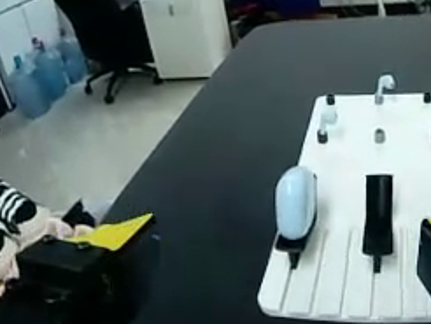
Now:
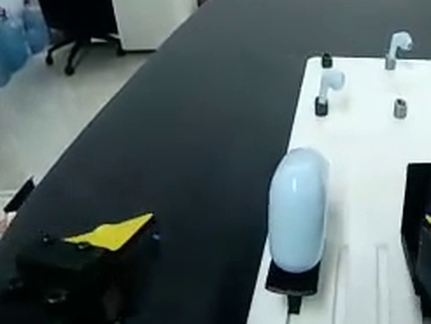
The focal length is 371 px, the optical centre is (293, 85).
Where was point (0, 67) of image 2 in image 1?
[41, 96]
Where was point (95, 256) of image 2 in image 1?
on the gripper
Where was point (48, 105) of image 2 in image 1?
[88, 132]
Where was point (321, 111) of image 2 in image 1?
[322, 139]
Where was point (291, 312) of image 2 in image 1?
[292, 264]
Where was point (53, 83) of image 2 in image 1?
[93, 110]
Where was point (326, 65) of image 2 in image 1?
[330, 103]
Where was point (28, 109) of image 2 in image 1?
[70, 136]
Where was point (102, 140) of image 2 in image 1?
[163, 165]
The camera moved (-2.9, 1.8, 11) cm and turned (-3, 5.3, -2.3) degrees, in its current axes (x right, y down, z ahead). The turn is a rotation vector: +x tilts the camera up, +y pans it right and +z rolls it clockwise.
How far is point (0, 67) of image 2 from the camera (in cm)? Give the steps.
Same point in image 1: (41, 96)
Lens distortion: too large to triangulate
Depth by eye ≈ 204.3 cm
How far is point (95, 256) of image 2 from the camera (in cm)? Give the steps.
Same point in image 1: it moves with the camera, so can't triangulate
Depth by eye ≈ 7.0 cm
